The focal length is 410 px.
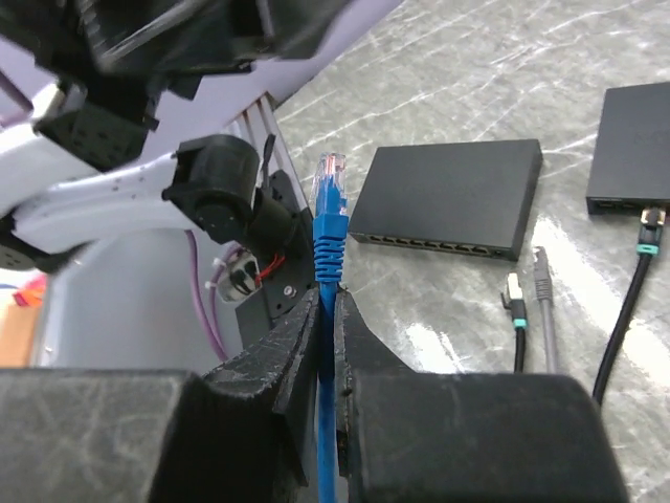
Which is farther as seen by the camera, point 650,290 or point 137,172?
point 137,172

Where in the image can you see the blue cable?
(329, 461)

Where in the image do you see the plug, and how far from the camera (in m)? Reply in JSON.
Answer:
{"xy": [331, 173], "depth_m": 0.138}

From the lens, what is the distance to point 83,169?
1.065 feet

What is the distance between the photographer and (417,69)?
1.610 feet

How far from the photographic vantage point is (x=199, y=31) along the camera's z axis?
180 millimetres

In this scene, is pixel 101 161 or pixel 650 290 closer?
pixel 650 290

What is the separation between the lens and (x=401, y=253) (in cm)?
38.8

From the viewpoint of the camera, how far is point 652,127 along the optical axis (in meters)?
0.288

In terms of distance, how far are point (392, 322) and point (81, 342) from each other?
0.538 metres

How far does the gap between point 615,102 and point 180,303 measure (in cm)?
51.4

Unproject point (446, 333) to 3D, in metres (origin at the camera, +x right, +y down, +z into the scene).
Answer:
(0.083, 0.068, 0.331)

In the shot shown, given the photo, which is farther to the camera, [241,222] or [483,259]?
[241,222]

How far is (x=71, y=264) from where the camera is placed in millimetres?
789

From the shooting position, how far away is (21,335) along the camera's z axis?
37.81 inches

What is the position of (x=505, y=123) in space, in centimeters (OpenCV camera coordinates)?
(15.4, -12.0, 38.9)

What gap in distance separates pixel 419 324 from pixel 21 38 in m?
0.334

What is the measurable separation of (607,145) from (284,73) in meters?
0.493

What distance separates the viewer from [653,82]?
328 mm
